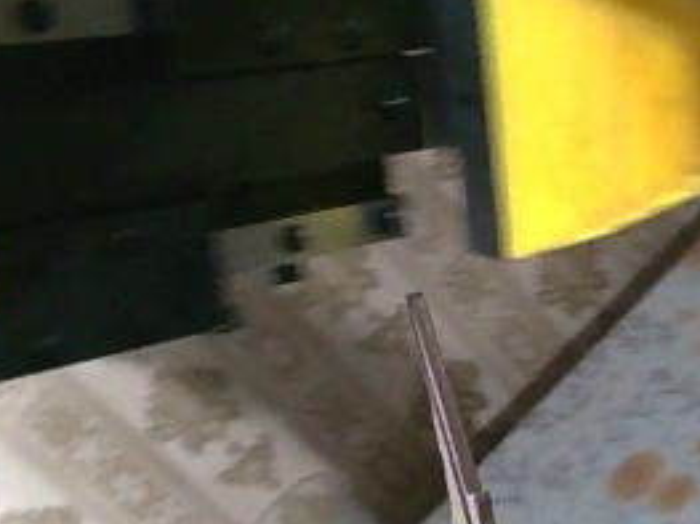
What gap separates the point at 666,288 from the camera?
29.59 inches

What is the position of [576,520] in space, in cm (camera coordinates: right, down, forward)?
(13.8, 15.8, 62.1)

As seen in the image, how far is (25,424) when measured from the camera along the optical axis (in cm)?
74.6

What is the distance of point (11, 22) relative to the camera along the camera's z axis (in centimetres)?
17.4

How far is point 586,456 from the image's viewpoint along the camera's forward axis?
66.5cm

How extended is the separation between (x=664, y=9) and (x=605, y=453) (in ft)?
1.77

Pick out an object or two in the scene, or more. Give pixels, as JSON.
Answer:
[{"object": "key", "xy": [469, 485]}]

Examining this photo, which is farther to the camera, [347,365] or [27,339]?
[347,365]

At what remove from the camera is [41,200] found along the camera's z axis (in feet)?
0.57

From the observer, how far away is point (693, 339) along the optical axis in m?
0.68

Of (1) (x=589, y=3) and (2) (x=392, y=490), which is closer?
(1) (x=589, y=3)

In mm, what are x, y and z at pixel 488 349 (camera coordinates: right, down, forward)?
(112, 70, 827)

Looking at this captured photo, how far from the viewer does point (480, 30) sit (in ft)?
0.61

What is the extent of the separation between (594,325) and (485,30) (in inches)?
27.37

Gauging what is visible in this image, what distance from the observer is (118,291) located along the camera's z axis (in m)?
0.18

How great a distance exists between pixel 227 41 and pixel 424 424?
665mm

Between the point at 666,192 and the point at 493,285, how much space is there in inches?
26.50

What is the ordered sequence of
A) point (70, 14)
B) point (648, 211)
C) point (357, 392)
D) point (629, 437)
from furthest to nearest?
1. point (357, 392)
2. point (629, 437)
3. point (70, 14)
4. point (648, 211)
